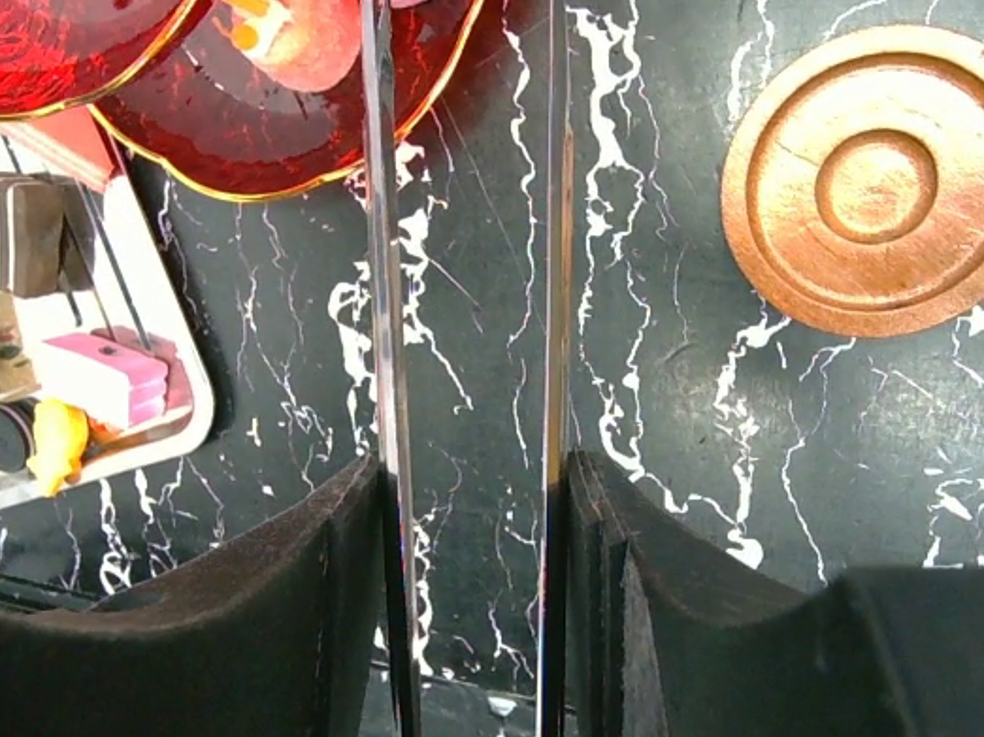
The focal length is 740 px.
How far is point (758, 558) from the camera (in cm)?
32.5
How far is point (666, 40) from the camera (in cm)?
28.8
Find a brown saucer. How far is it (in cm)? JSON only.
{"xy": [890, 174], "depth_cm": 26.6}
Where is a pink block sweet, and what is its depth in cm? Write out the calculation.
Pixel: (112, 381)
Edges: (38, 356), (165, 404)
Span in pixels = sqrt((165 - 38)**2 + (404 - 356)**2) = 136 px
Physical span ~ 7.5 cm
Depth = focal length * physical span / span in pixels = 740 * 7.5 / 136 = 40.8 cm
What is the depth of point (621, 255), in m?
0.314
